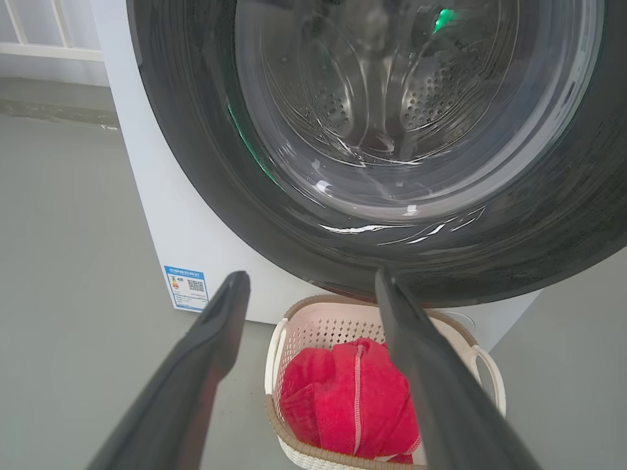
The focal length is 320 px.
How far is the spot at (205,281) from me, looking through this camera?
From the viewpoint of this photo, the spot at (205,281) is 0.540m away.
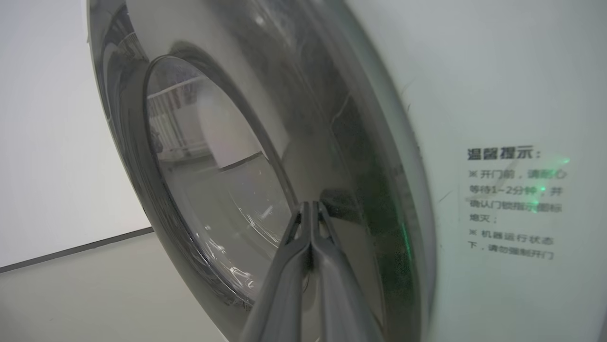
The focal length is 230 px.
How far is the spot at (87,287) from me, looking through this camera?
From the viewpoint of this photo, the spot at (87,287) is 0.886m away.
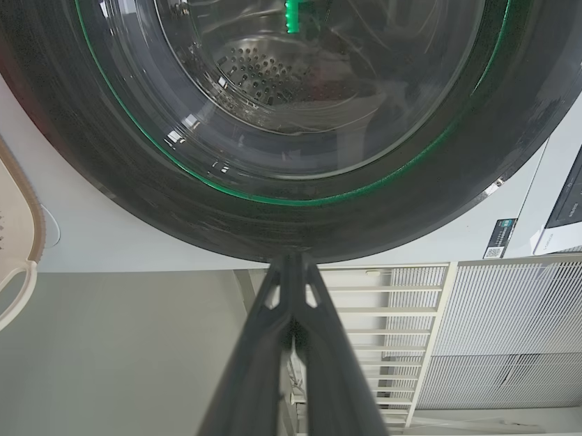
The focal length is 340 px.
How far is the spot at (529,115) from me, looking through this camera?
From the viewpoint of this photo, the spot at (529,115) is 0.267m away.
